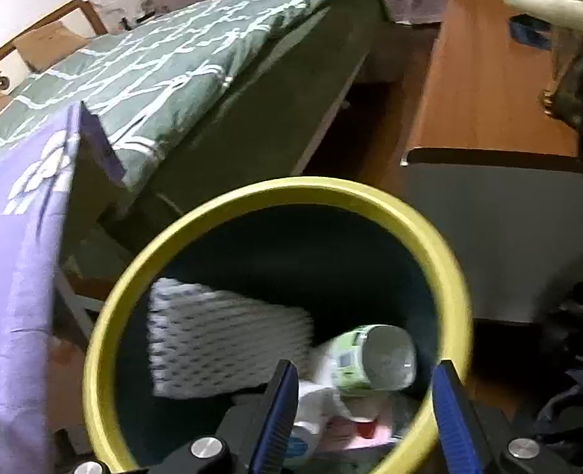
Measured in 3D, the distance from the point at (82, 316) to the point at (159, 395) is nine inches.
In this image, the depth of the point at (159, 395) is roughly ten inches.
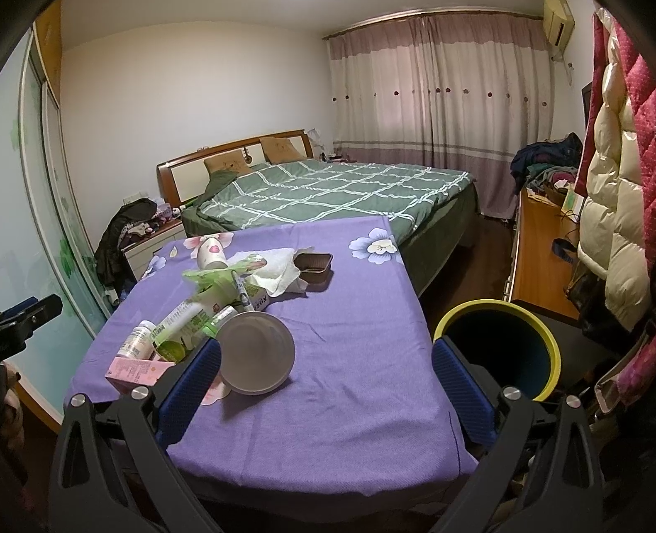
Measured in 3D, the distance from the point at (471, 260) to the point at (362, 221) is sixty-four inches.
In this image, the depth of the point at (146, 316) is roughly sixteen inches.
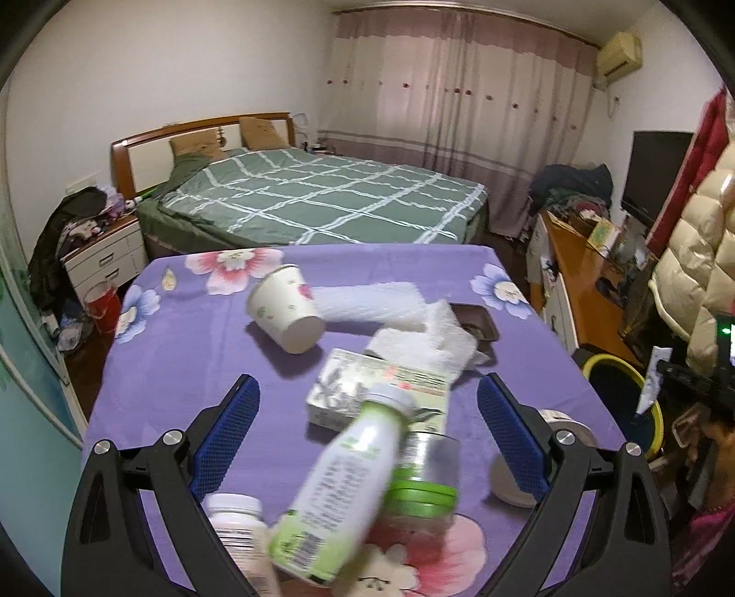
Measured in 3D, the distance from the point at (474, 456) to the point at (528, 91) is one hundred twenty-five inches.
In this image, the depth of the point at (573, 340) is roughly twenty-seven inches.
